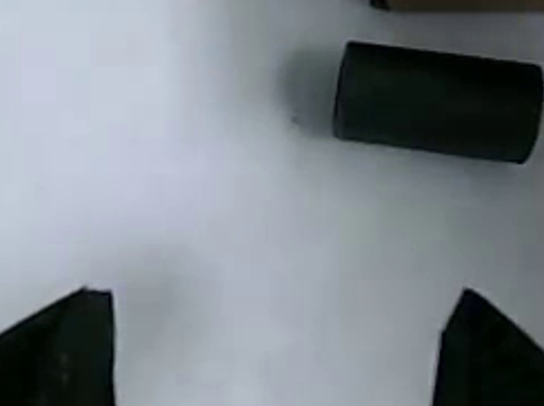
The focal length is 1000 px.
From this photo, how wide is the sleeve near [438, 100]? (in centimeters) Approximately 1.8 cm
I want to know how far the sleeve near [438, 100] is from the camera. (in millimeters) Approximately 178 mm
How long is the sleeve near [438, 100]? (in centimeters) Approximately 3.5 cm
